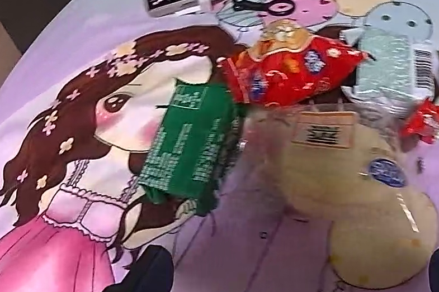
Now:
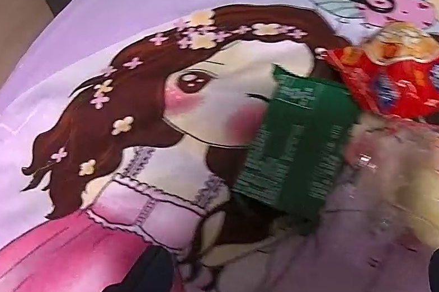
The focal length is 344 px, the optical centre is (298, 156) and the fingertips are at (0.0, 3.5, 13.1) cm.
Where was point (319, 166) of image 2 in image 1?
[201, 154]
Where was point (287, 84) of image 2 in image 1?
[180, 91]
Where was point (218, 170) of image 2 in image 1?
[136, 171]
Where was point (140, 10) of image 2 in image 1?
[80, 50]
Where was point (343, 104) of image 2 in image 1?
[223, 100]
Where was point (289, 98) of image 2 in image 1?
[181, 103]
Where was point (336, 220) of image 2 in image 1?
[229, 201]
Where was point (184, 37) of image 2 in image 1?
[112, 67]
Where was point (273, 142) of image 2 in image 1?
[168, 140]
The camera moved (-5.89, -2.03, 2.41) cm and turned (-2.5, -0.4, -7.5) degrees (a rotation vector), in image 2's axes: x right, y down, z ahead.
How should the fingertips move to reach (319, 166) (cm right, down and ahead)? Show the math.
Match in image 1: (201, 154)
Lens distortion: small
With the camera's turn undone = (201, 154) rotated by (2.5, 0.4, 7.5) degrees = (205, 127)
Shift in x = 205 - 319 = -114 px
Pixels from centre = 205 - 298 = -93 px
Depth = (focal length × move right - pixels from centre × move ahead) / shift = (344 × (-5.89) - (-93) × 2.41) / (-114) = (-2026.16 - (-224.13)) / (-114) = -1802.03 / (-114) = 15.8 cm
Right of the camera = (x - centre x) × depth / focal length = (319 - 298) × 15.8 / 344 = 1.0 cm
Down from the camera = (y - centre y) × depth / focal length = (166 - 156) × 15.8 / 344 = 0.5 cm
Offset = (right, down, depth) - fingertips = (1.0, 0.5, 15.8) - (0.0, 3.5, 13.1) = (1.0, -3.0, 2.7) cm
Between the fingers? no
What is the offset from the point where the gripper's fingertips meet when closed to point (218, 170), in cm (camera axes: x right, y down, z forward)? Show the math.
Match in image 1: (136, 171)
Lens distortion: too large to triangulate
Depth by eye ≈ 17.9 cm
Right of the camera = (x - centre x) × depth / focal length = (218 - 298) × 17.9 / 344 = -4.2 cm
Down from the camera = (y - centre y) × depth / focal length = (170 - 156) × 17.9 / 344 = 0.7 cm
Offset = (right, down, depth) - fingertips = (-4.2, 0.7, 17.9) - (0.0, 3.5, 13.1) = (-4.2, -2.8, 4.8) cm
Between the fingers? no
